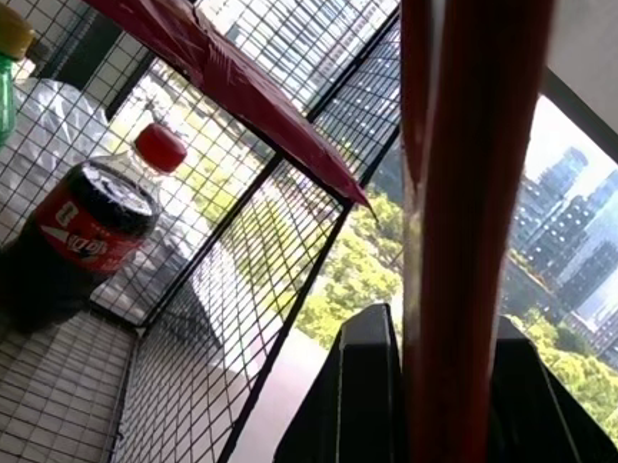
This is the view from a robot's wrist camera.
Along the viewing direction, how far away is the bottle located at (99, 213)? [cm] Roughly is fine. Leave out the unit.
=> 33
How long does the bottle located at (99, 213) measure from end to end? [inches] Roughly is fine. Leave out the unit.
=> 6
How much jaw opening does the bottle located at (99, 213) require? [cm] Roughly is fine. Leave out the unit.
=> 6
